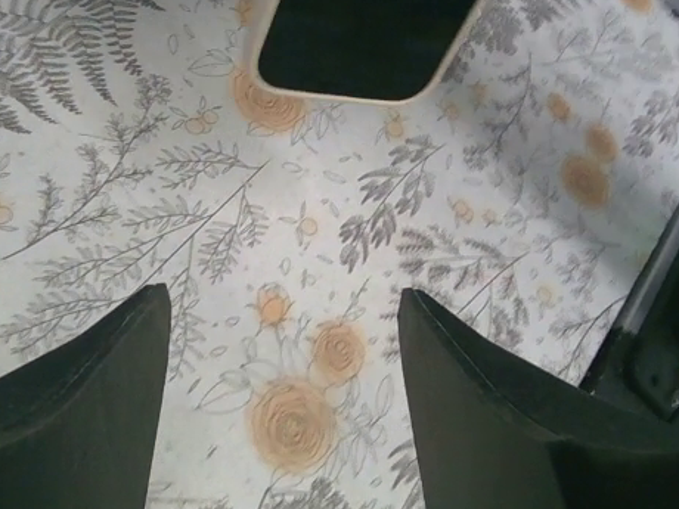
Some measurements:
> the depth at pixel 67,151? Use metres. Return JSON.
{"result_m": 0.283}
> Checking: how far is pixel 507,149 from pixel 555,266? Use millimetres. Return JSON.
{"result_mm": 79}
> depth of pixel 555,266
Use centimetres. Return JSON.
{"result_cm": 39.0}
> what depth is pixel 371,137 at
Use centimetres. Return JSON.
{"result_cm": 36.2}
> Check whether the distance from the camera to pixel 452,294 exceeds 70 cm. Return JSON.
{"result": false}
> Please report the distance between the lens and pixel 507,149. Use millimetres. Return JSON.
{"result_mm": 406}
